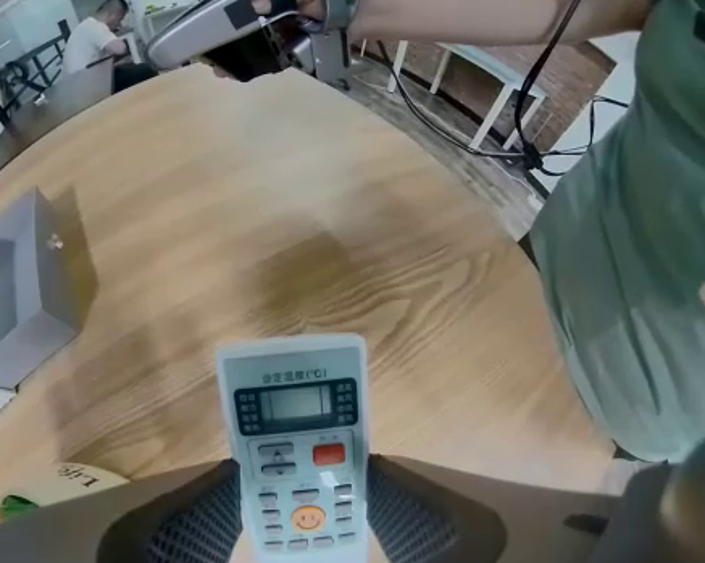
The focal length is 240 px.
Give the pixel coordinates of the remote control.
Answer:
[294,460]

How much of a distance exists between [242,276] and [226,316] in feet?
0.14

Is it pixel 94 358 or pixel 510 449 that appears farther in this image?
pixel 510 449

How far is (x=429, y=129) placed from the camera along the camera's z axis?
211.3 cm

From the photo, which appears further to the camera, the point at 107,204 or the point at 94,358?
the point at 107,204

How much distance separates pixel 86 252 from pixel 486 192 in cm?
217.7

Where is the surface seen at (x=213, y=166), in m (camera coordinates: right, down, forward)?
(-0.177, -0.164, 0.292)

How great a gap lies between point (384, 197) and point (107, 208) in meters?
0.37

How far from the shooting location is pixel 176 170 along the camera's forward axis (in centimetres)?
27.8

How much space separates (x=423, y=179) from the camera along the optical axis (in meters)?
0.37

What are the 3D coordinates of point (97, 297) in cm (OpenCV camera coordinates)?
(-25.9, 0.2, 17.0)

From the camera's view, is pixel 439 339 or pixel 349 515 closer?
pixel 349 515

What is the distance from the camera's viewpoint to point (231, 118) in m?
0.36

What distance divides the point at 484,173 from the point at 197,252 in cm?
230.0

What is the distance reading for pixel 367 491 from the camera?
7.7 cm

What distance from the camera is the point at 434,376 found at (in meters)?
0.22

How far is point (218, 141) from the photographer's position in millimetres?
323

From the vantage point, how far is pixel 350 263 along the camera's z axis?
25.8 centimetres
